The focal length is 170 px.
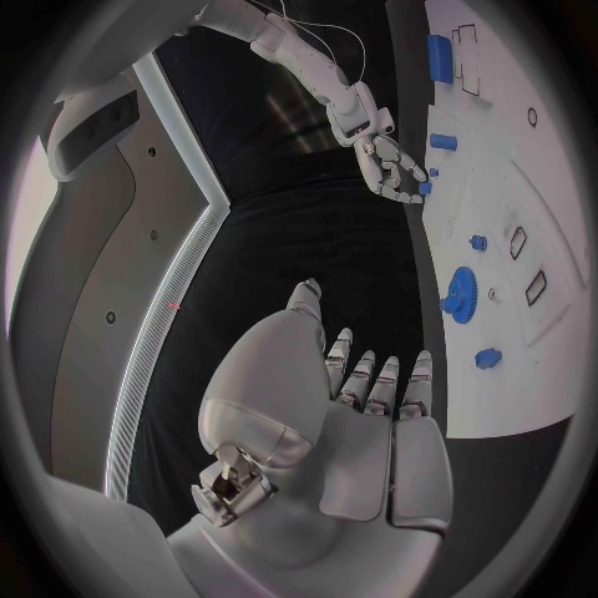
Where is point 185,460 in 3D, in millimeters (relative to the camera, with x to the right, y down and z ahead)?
(-673, 746, 642)

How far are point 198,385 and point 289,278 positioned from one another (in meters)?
0.753

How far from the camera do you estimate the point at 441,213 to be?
0.724 ft

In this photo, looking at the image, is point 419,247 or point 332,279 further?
point 332,279

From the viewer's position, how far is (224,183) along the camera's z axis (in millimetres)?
1536

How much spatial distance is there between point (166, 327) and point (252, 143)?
1.459 metres

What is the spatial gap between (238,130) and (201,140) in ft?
1.476

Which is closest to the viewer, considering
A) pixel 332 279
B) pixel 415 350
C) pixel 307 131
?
pixel 415 350

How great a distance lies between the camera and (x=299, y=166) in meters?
1.268

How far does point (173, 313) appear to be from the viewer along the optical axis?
1186mm

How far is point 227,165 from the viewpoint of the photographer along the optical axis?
136.5 cm

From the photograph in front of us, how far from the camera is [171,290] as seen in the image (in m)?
1.154

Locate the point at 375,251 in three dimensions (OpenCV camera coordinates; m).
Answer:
(0.396, -0.207, 0.828)

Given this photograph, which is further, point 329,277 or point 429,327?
point 329,277

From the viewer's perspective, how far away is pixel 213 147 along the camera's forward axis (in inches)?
48.47

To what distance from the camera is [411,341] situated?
57.8 centimetres

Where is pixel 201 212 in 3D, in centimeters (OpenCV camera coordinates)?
(-97.3, -67.2, 135.9)

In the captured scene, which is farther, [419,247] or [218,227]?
[218,227]

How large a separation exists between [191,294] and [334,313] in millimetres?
1190

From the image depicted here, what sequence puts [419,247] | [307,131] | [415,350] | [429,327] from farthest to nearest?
1. [307,131]
2. [415,350]
3. [419,247]
4. [429,327]

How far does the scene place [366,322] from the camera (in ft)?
2.255

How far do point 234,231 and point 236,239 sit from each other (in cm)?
13.6

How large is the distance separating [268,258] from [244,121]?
3.256 feet
